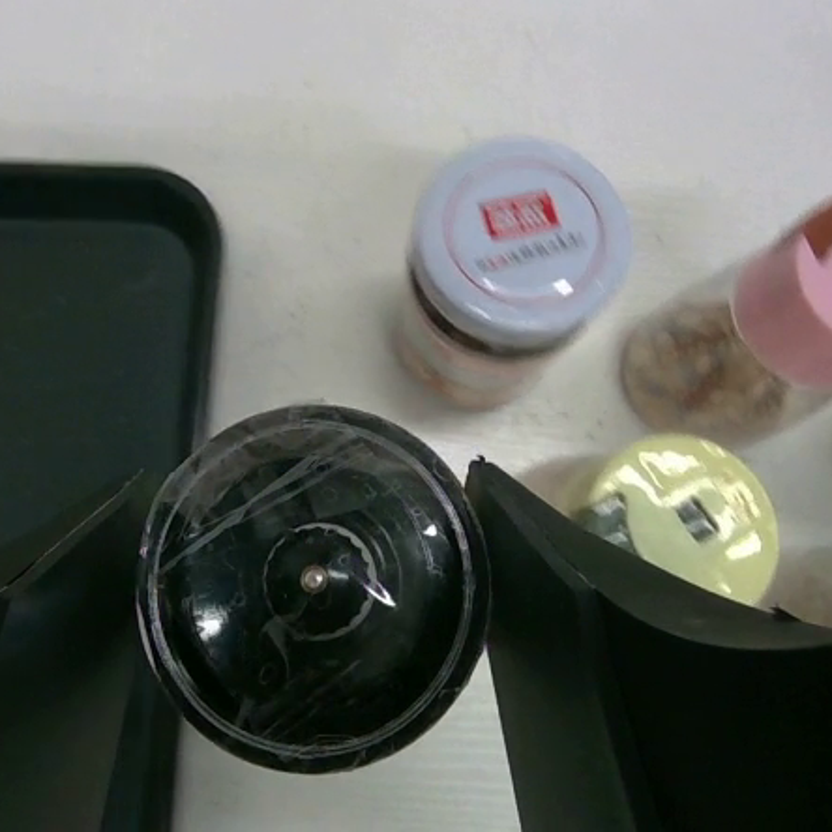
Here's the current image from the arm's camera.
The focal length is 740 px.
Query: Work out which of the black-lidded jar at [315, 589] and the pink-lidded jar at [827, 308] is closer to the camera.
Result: the black-lidded jar
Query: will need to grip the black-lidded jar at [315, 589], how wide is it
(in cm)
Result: 6 cm
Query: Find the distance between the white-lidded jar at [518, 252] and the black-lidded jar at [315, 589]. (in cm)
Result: 12 cm
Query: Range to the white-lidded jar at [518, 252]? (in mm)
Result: 207 mm
